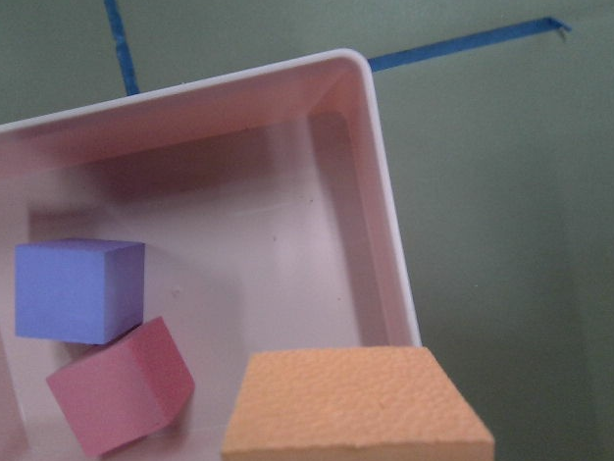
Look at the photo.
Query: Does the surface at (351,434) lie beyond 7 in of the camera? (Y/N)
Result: N.
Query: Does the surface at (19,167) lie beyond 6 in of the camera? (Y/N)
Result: Y.
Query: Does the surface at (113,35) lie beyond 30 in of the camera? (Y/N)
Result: N.
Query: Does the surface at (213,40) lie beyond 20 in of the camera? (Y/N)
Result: N.
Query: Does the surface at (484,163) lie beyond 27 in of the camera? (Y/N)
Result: N.
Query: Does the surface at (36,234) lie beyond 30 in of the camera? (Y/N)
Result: N.
